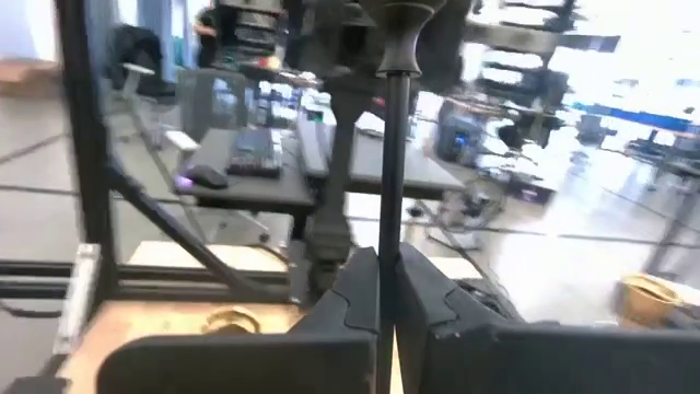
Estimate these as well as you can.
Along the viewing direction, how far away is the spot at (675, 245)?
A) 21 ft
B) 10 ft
B
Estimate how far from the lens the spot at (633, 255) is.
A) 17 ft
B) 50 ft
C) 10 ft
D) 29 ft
C
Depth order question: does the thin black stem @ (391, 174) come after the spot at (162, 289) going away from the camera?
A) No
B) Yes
A
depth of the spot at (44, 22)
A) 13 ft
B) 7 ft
A
